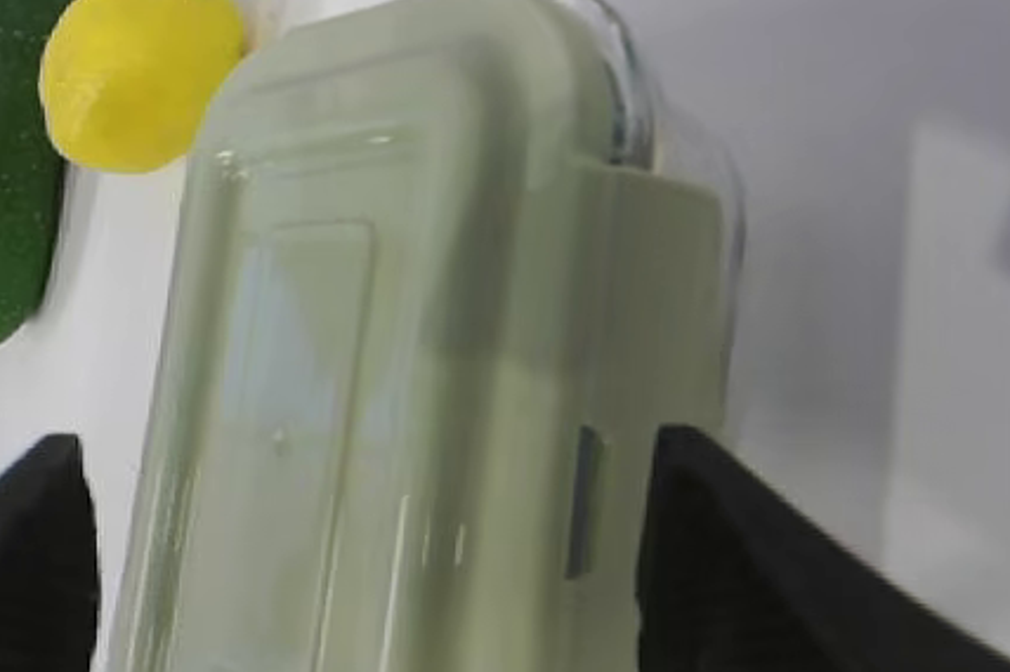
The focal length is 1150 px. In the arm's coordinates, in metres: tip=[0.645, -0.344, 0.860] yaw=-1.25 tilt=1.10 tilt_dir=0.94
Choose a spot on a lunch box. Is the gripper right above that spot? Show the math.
Lunch box: pixel (411, 453)
Going straight down, the gripper lands at: (509, 531)
Error right in the picture ≈ -0.012 m
Error up in the picture ≈ 0.010 m
Picture right, in the arm's axes = (cos(yaw), sin(yaw)) = (cos(-1.25), sin(-1.25)) = (0.315, -0.949)
Picture up, in the arm's axes = (-sin(yaw), cos(yaw)) = (0.949, 0.315)
Move = error right × picture right + error up × picture up = -0.012 × (0.315, -0.949) + 0.010 × (0.949, 0.315) = (0.006, 0.015) m
New position = tip + move = (0.645, -0.344) + (0.006, 0.015) = (0.651, -0.329) m
Distance to move = √(0.006² + 0.015²) = 0.016 m
Lined up (within 0.02 m)? 0.016 < 0.02, so yes
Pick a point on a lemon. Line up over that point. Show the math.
Lemon: pixel (138, 62)
Going straight down, the gripper lands at: (509, 531)
Error right in the picture ≈ -0.131 m
Error up in the picture ≈ 0.135 m
Picture right, in the arm's axes = (cos(yaw), sin(yaw)) = (cos(-1.25), sin(-1.25)) = (0.315, -0.949)
Picture up, in the arm's axes = (-sin(yaw), cos(yaw)) = (0.949, 0.315)
Move = error right × picture right + error up × picture up = -0.131 × (0.315, -0.949) + 0.135 × (0.949, 0.315) = (0.087, 0.167) m
New position = tip + move = (0.645, -0.344) + (0.087, 0.167) = (0.732, -0.177) m
Distance to move = √(0.087² + 0.167²) = 0.188 m
Already lined up (within 0.02 m)? 0.188 ≥ 0.02, so no
